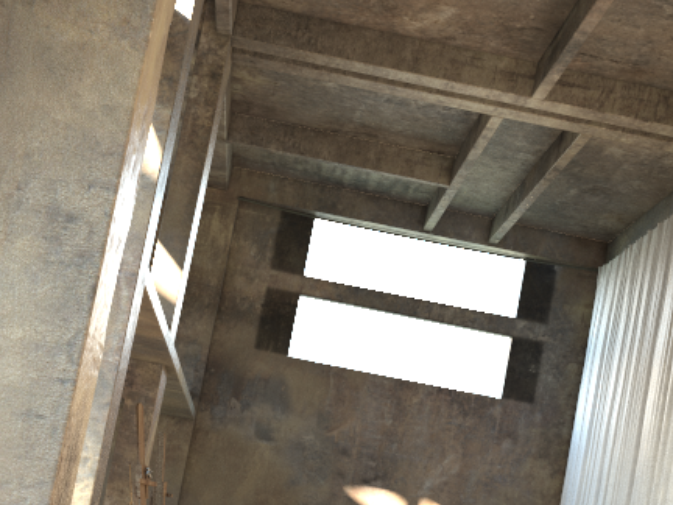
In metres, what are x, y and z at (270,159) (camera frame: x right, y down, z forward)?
(-1.37, -1.88, 28.59)

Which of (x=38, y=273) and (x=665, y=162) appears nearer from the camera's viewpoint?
(x=38, y=273)

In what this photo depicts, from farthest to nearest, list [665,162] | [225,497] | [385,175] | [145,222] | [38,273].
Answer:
1. [225,497]
2. [385,175]
3. [665,162]
4. [145,222]
5. [38,273]

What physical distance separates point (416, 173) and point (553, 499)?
8.01 meters

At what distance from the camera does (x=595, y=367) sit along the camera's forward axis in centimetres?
2779

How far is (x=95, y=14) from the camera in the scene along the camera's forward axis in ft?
18.6

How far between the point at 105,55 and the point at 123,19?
168 millimetres

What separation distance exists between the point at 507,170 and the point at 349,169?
3.50 meters

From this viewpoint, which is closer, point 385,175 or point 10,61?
point 10,61

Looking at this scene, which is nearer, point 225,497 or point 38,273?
point 38,273

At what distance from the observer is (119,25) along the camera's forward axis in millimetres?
5675

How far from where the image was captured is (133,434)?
63.3 ft

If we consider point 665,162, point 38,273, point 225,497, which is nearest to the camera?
point 38,273

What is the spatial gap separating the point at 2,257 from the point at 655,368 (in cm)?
1940

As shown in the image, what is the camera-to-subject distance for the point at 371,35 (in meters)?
20.8

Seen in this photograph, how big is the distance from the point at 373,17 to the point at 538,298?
11.2m

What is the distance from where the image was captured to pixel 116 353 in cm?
1224

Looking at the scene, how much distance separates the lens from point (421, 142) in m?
25.6

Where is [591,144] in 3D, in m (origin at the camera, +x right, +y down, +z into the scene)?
(4.36, -1.82, 23.93)

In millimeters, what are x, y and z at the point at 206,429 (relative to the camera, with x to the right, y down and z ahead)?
(-2759, 3748, 28767)

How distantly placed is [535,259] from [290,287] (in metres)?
5.36

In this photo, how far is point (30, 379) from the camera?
535cm

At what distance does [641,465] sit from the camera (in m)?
23.1
